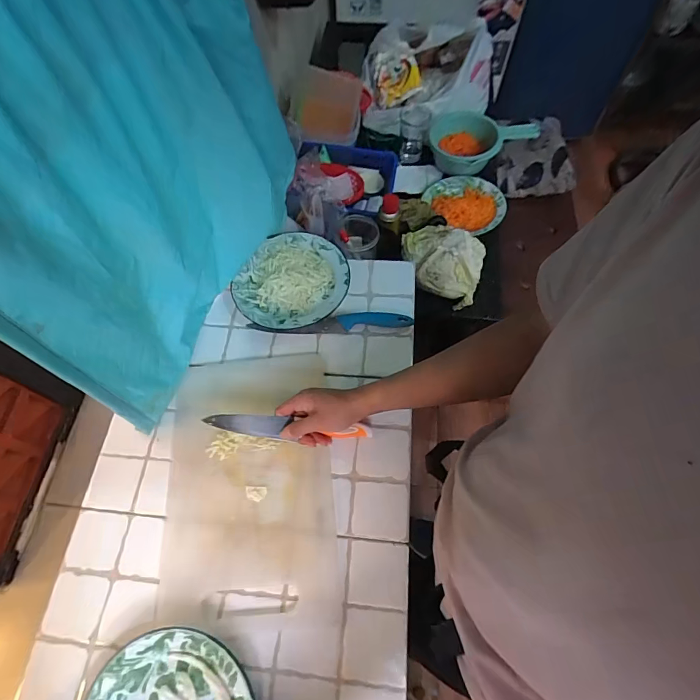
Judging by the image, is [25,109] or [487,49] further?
[487,49]

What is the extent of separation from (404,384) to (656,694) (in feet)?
1.199

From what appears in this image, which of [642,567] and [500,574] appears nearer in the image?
[642,567]

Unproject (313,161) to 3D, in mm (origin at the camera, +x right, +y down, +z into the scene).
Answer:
(-90, -451, 983)

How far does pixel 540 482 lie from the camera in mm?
296

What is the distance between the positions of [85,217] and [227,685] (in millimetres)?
563

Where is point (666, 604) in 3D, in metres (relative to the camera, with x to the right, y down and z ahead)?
(0.151, 0.122, 0.192)

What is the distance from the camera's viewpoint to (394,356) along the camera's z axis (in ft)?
2.267

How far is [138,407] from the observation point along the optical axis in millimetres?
549

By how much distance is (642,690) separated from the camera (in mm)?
194

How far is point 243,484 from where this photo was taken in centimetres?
59.4

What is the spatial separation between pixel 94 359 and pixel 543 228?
150.8cm

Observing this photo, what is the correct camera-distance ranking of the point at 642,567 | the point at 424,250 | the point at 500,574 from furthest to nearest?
the point at 424,250, the point at 500,574, the point at 642,567

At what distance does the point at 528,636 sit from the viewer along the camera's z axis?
0.289 metres

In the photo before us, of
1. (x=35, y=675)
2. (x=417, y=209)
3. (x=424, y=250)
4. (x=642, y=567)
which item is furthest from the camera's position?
(x=417, y=209)

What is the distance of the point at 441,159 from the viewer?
1077 mm

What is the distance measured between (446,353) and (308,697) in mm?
459

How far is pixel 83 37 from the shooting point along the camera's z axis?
39.6cm

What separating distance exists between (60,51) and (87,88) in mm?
33

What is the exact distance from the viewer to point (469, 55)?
1115 millimetres

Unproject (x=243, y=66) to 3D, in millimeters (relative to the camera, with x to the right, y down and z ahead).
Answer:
(-165, -435, 632)

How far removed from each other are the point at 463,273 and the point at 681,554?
0.736 metres

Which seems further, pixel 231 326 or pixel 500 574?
pixel 231 326
